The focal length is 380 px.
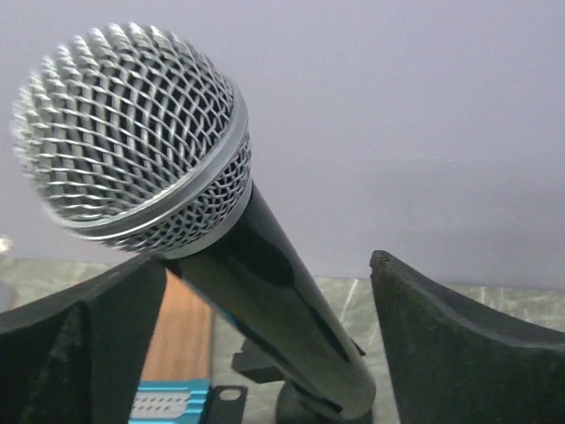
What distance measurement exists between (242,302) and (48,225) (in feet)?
1.77

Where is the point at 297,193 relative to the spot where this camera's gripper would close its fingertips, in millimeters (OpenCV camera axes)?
(21, -37, 253)

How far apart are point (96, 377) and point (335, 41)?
240mm

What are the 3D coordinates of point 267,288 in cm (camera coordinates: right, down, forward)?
(-0.5, 2.4, 12.0)

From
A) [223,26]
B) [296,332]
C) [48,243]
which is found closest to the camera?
[296,332]

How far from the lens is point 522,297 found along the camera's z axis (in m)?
0.48

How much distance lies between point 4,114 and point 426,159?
0.40 m

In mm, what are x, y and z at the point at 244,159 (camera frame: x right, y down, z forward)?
(-9, -12, 89)

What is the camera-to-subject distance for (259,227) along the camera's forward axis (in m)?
0.11

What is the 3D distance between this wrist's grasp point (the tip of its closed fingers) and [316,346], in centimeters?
4.4

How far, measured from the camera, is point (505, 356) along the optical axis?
6.0 cm

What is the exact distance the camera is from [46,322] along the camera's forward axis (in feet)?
0.25

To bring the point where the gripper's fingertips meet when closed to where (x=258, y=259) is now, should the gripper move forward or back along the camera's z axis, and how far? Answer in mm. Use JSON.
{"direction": "back", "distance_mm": 38}

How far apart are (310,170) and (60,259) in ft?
1.60

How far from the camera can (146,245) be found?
0.09 meters

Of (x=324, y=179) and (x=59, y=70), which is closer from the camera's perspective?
(x=59, y=70)

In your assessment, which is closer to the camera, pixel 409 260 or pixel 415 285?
pixel 415 285

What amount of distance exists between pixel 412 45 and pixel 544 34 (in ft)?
0.25

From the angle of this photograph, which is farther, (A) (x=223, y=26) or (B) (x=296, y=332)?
(A) (x=223, y=26)

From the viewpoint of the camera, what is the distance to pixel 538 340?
0.06 m

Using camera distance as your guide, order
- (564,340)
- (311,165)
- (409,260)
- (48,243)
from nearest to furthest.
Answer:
(564,340), (311,165), (409,260), (48,243)

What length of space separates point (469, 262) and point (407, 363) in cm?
40.1

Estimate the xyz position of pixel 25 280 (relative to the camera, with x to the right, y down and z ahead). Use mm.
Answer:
(-418, 111, 616)

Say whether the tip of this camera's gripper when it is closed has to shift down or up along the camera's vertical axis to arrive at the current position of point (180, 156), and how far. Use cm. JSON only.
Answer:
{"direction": "up", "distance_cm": 2.9}

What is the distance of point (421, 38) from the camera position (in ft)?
0.81

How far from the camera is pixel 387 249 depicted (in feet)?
1.52

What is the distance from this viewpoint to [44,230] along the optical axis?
568 millimetres
